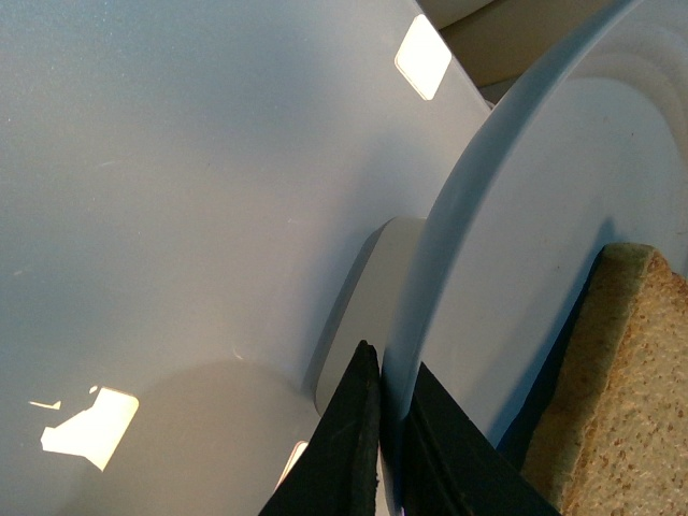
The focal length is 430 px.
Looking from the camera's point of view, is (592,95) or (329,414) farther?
(592,95)

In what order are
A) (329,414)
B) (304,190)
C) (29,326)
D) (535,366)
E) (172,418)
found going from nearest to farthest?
(329,414) → (535,366) → (29,326) → (172,418) → (304,190)

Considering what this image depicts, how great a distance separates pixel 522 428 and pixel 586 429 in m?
0.020

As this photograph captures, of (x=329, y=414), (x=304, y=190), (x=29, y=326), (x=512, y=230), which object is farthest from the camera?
(x=304, y=190)

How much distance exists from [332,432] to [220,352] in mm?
340

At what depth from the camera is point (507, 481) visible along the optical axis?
63 mm

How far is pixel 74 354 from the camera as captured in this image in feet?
1.045

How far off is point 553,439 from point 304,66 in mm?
403

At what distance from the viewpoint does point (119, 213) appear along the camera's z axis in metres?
0.331

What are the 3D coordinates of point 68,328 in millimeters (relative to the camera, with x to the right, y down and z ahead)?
(-204, 48, 315)

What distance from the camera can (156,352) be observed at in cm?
35.5

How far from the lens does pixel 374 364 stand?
8.7 cm

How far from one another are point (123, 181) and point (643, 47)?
33.2 centimetres

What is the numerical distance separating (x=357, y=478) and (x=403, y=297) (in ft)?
0.112

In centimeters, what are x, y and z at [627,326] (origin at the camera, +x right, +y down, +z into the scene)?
(8.9, 2.0, 13.4)

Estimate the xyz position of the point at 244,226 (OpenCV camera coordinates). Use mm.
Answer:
(-92, -35, 398)

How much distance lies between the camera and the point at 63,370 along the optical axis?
315 mm

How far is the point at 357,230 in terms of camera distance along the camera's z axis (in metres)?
0.482

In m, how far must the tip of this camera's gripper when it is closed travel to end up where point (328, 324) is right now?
0.364

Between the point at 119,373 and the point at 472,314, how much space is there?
1.033 feet

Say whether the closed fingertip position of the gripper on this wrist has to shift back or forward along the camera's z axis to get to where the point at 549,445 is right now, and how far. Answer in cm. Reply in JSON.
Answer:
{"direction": "forward", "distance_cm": 3.0}

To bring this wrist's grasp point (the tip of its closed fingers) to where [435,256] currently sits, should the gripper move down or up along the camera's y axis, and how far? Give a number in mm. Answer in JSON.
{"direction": "up", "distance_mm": 23}

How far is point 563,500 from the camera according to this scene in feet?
0.395

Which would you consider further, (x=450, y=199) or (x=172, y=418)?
(x=172, y=418)

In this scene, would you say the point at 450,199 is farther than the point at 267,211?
No

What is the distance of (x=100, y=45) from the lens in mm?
314

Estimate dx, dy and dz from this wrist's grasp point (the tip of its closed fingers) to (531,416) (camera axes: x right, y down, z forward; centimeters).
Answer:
(5.4, 2.9, 4.0)
